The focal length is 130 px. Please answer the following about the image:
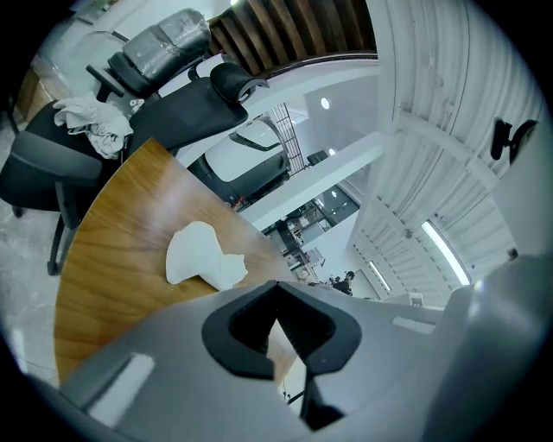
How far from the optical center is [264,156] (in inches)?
53.46

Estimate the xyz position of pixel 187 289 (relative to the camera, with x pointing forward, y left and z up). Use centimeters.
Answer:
(16.7, 13.9, -11.0)

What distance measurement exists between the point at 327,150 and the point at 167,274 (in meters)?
8.306

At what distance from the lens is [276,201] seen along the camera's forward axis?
1383 mm

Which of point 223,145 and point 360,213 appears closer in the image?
point 223,145

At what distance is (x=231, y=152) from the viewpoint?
1.219 metres

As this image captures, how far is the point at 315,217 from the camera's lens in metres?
7.316

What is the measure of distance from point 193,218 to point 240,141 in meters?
1.239

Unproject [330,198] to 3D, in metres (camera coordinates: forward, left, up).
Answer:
(7.182, -3.147, 1.264)

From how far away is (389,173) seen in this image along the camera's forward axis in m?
1.815

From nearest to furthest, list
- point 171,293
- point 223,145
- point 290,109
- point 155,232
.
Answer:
point 171,293 → point 155,232 → point 223,145 → point 290,109

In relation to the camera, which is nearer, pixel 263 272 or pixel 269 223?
pixel 263 272

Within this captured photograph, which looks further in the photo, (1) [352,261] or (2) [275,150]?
(1) [352,261]

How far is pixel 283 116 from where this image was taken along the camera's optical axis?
5.728 metres

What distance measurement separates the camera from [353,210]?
6.286 meters

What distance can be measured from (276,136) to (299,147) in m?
7.543

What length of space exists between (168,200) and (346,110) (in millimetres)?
6154

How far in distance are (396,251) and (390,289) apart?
6.297 ft

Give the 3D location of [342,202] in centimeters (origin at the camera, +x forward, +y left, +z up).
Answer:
(675.5, -368.8, 97.0)

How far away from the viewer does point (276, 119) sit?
18.632 feet

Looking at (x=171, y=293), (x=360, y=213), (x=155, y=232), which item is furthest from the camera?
(x=360, y=213)

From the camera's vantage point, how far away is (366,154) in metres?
1.275

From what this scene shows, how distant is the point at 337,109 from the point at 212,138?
5.913 metres
